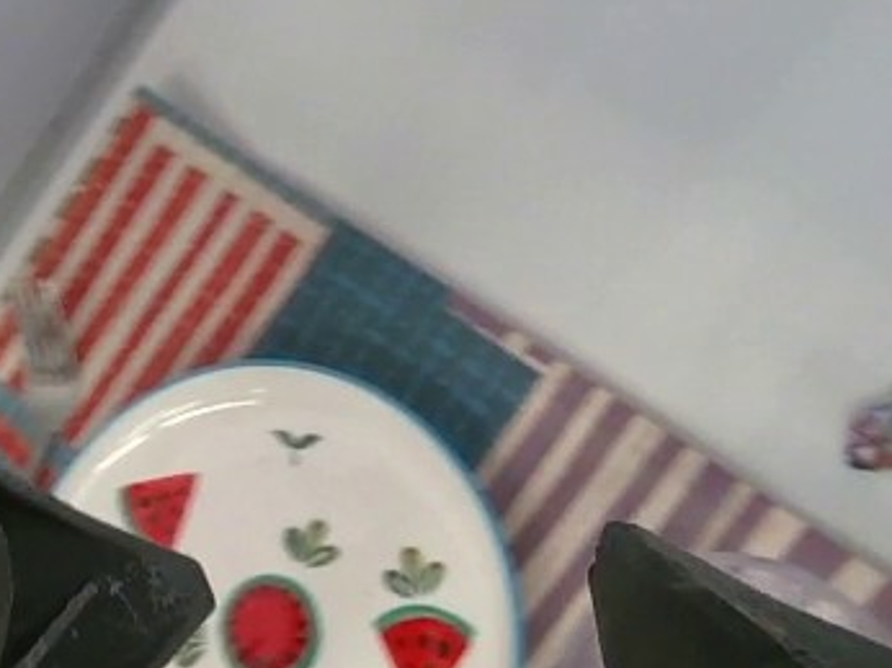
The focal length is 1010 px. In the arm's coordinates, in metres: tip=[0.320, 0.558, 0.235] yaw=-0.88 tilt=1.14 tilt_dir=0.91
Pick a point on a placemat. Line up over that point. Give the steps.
Placemat: at (184, 259)
Spot straight below the gripper: (556, 591)
Error right in the image ≈ -0.150 m
Error up in the image ≈ 0.142 m
Image right, in the arm's axes = (cos(yaw), sin(yaw)) = (cos(-0.88), sin(-0.88)) = (0.637, -0.771)
Image up, in the arm's axes = (-sin(yaw), cos(yaw)) = (0.771, 0.637)
Move = error right × image right + error up × image up = -0.150 × (0.637, -0.771) + 0.142 × (0.771, 0.637) = (0.014, 0.206) m
Goal = tip + move = (0.320, 0.558) + (0.014, 0.206) = (0.334, 0.764) m
Length of the move = √(0.014² + 0.206²) = 0.206 m
Lined up before moving (within 0.02 m)? 0.206 ≥ 0.02, so no
